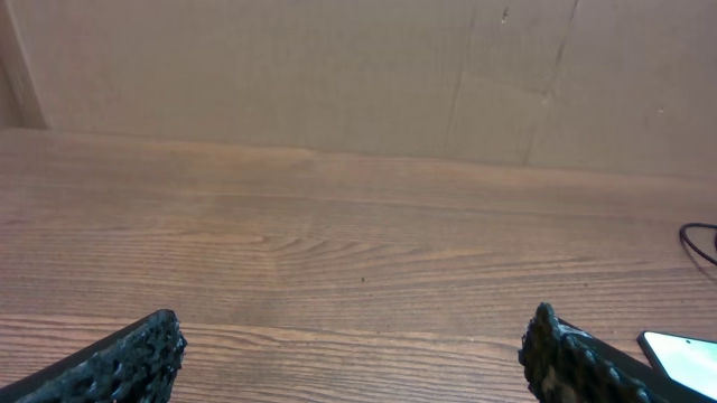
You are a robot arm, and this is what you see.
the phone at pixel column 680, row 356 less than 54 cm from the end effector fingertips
Yes.

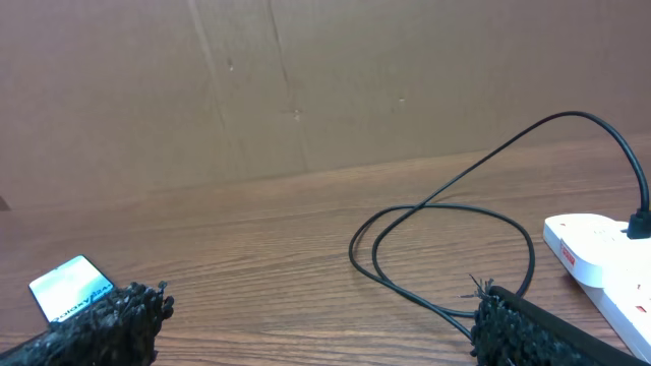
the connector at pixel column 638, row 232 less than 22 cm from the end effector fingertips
No.

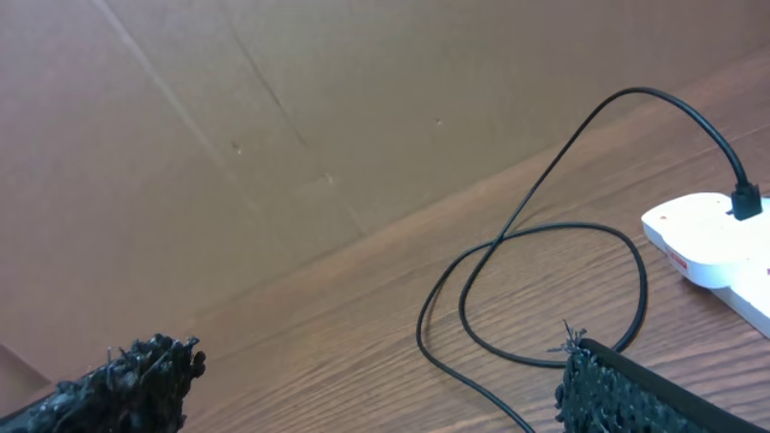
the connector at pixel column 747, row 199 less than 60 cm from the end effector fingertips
Yes.

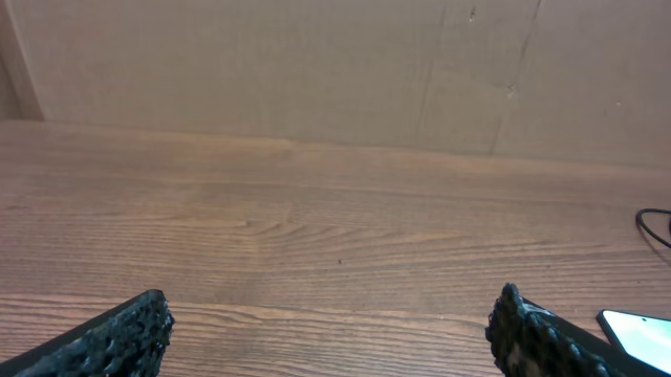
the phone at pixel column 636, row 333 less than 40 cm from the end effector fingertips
Yes.

